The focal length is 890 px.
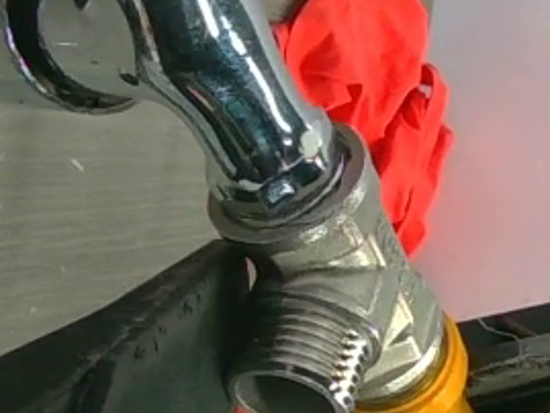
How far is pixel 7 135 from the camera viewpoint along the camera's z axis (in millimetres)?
409

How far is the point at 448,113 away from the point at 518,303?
194 mm

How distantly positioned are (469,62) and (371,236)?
71.8cm

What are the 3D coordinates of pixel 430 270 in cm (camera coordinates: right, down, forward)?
(15.3, 6.2, 85.5)

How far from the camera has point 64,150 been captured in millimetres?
441

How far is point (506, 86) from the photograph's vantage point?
80.9 cm

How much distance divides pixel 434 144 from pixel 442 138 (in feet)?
0.145

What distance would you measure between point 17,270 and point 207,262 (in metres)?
0.314

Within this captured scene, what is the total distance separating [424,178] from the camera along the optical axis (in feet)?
2.489

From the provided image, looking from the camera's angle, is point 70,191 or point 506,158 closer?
point 70,191

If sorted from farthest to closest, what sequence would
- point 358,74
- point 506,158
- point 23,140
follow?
point 506,158
point 358,74
point 23,140

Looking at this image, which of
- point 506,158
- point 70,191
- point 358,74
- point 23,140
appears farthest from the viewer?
point 506,158

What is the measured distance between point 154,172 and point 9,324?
0.112 meters

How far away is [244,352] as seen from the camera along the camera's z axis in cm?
13.7

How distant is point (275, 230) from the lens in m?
0.133

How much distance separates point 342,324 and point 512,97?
28.05 inches

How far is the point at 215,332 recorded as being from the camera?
130 mm

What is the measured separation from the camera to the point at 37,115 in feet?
1.384

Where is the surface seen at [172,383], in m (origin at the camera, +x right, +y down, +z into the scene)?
(-0.011, 0.021, 0.113)

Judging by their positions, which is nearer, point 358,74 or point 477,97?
point 358,74

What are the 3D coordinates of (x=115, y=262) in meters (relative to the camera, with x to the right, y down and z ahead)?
(-0.080, 0.029, 0.493)

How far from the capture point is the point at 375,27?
67.7 cm
